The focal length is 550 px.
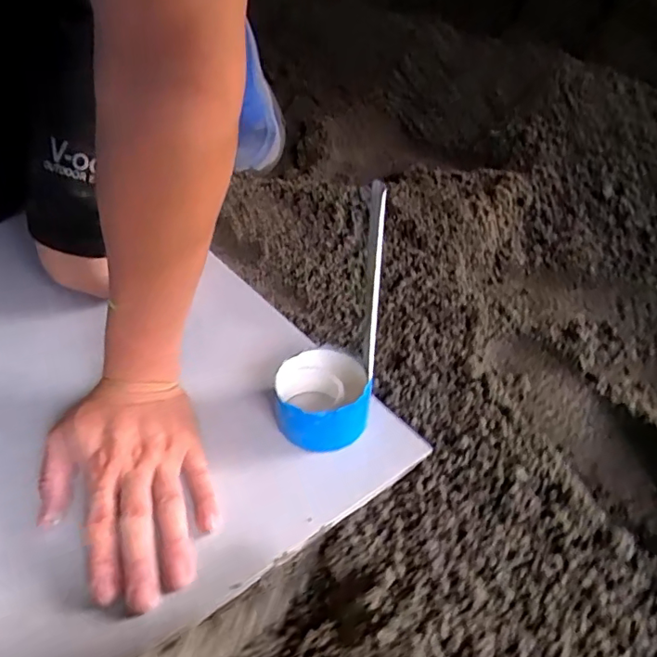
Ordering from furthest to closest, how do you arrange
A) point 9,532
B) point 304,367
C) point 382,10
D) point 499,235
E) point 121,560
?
point 382,10
point 499,235
point 304,367
point 9,532
point 121,560

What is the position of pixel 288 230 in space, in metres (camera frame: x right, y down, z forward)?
(-0.049, -0.120, 0.676)

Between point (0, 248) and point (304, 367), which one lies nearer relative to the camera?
point (304, 367)

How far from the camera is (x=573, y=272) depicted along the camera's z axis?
0.66m

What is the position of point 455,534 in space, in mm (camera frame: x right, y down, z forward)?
(87, 141, 378)

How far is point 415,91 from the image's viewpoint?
3.108 ft

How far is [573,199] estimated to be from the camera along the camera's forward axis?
717 mm

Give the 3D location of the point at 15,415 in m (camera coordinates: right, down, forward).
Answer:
(-0.257, 0.071, 0.452)

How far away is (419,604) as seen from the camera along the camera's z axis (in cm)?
33.8

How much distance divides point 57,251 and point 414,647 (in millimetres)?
435

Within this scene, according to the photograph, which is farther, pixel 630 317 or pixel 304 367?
pixel 630 317

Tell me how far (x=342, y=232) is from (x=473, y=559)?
1.342ft

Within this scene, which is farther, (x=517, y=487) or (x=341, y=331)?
(x=341, y=331)

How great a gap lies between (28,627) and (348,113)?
2.852 feet

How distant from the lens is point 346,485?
0.41 m

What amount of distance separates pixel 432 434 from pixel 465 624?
14.4 cm

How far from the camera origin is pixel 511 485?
0.40 metres

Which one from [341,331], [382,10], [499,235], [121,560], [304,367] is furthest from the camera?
[382,10]

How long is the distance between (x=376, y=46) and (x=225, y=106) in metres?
0.84

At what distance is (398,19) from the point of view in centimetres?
105.3

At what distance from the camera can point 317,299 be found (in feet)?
1.90

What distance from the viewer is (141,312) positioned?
0.37 m

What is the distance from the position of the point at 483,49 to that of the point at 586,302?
612 millimetres
